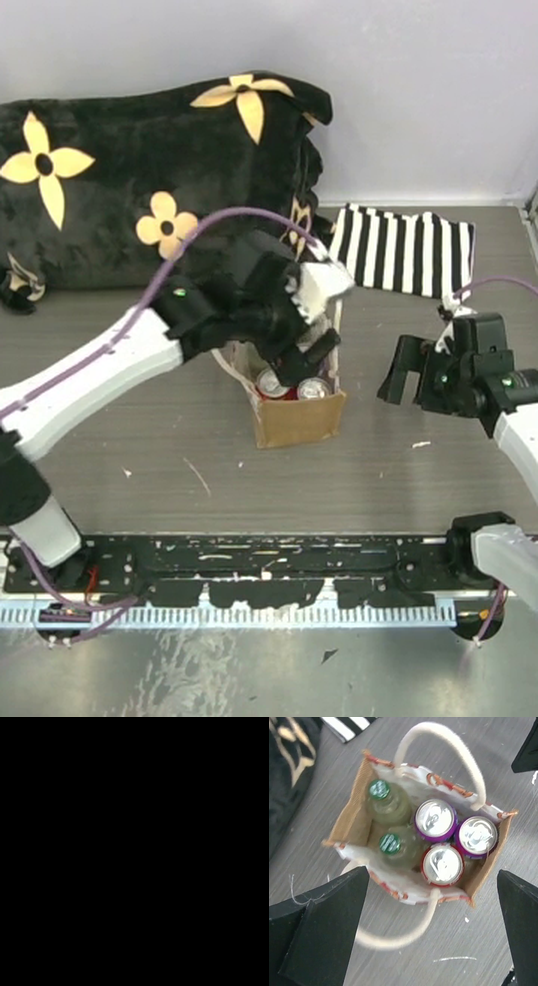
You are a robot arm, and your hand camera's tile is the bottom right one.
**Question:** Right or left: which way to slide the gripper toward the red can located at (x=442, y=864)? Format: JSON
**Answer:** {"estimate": "right"}

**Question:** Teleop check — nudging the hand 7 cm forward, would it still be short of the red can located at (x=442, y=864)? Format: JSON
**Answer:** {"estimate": true}

